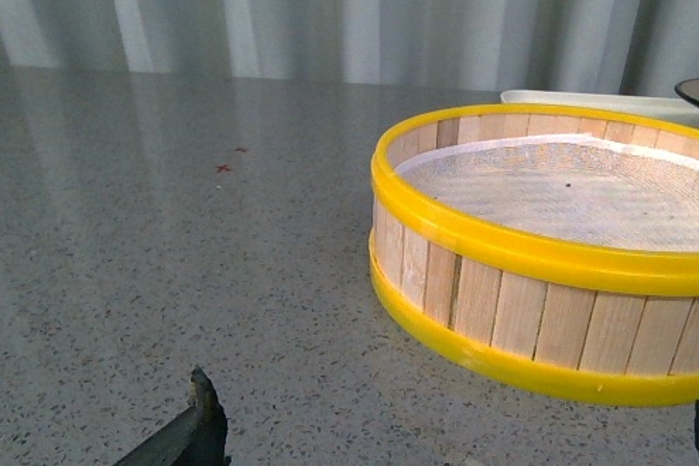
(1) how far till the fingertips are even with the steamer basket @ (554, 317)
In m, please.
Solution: 0.101m
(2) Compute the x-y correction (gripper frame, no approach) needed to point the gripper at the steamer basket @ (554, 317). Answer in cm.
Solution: Right: 4.7cm / down: 4.2cm
